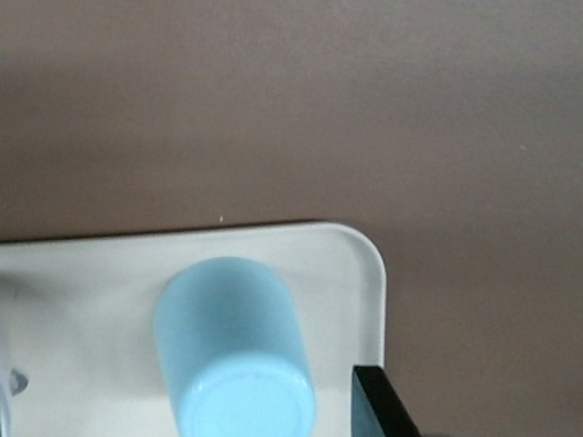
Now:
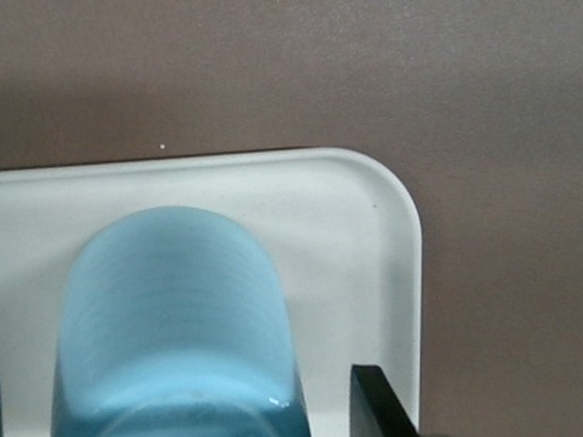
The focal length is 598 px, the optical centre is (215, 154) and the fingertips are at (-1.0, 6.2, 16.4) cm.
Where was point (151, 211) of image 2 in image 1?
[213, 261]
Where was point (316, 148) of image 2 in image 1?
[320, 222]
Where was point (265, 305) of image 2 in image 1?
[289, 323]
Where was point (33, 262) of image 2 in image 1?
[137, 291]
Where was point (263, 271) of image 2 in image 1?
[286, 301]
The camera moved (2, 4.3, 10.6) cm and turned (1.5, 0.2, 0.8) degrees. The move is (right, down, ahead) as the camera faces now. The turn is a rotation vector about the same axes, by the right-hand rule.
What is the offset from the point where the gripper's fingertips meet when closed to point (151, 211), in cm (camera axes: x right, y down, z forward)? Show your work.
Match in image 1: (213, 261)
Lens distortion: small
With the camera's turn undone = (213, 261) rotated by (-1.5, -0.2, -0.8) degrees = (213, 277)
Shift in y = 277 - 211 = 66 px
Pixels from centre = 277 - 154 = 123 px
Depth = (focal length * move down - pixels from centre * move ahead) / shift = (598 * 4.3 - 123 * 10.6) / 66 = (2571.4 - 1303.8) / 66 = 1267.6 / 66 = 19.2 cm
Right of the camera = (x - centre x) * depth / focal length = (151 - 215) * 19.2 / 598 = -2.1 cm
Down from the camera = (y - centre y) * depth / focal length = (211 - 154) * 19.2 / 598 = 1.8 cm
Offset = (right, down, depth) - fingertips = (-2.1, 1.8, 19.2) - (-1.0, 6.2, 16.4) = (-1.1, -4.4, 2.8) cm
Would the fingertips close on that exact spot? no
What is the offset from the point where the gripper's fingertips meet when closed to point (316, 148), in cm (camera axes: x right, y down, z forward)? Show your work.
Match in image 1: (320, 222)
Lens distortion: small
With the camera's turn undone = (320, 222) rotated by (-1.5, -0.2, -0.8) degrees = (319, 236)
Shift in y = 236 - 148 = 88 px
Pixels from centre = 236 - 154 = 82 px
Depth = (focal length * move down - pixels from centre * move ahead) / shift = (598 * 4.3 - 82 * 10.6) / 88 = (2571.4 - 869.2) / 88 = 1702.2 / 88 = 19.3 cm
Right of the camera = (x - centre x) * depth / focal length = (316 - 215) * 19.3 / 598 = 3.3 cm
Down from the camera = (y - centre y) * depth / focal length = (148 - 154) * 19.3 / 598 = -0.2 cm
Offset = (right, down, depth) - fingertips = (3.3, -0.2, 19.3) - (-1.0, 6.2, 16.4) = (4.3, -6.4, 2.9) cm
Would the fingertips close on that exact spot? no
